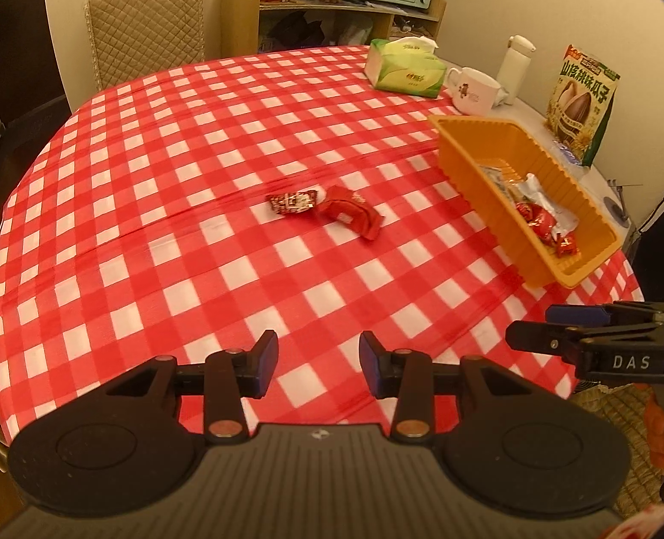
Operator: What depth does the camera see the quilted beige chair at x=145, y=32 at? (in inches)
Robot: 28.8in
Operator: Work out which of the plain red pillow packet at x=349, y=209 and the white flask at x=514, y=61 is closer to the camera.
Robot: the plain red pillow packet
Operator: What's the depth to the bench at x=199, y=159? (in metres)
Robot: 0.352m
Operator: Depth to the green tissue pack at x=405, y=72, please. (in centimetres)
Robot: 49.3cm
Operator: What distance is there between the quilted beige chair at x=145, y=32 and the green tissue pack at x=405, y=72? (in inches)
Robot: 36.8in
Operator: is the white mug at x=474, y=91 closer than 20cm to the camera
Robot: no
